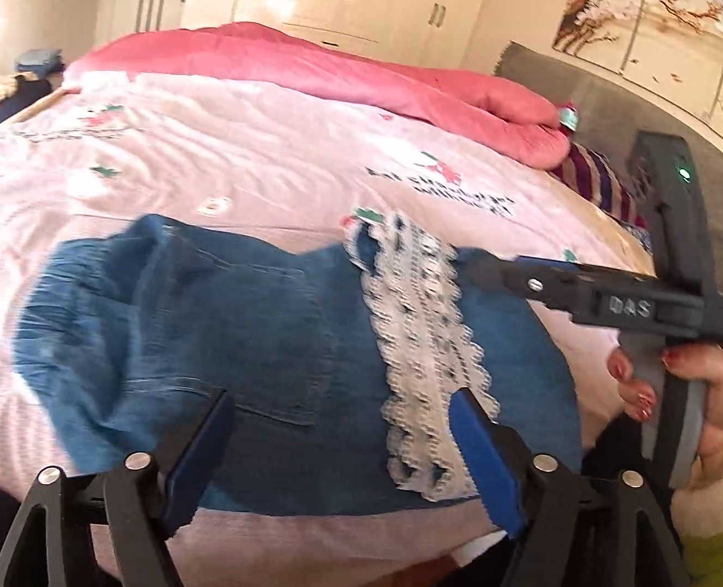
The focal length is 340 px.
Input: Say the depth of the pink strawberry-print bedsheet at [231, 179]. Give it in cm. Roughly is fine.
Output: 32 cm
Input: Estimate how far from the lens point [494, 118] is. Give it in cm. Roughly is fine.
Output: 90 cm
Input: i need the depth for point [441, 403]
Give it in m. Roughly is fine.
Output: 0.18 m
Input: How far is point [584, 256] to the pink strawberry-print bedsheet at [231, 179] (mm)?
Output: 520 mm
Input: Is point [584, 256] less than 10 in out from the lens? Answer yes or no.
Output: no
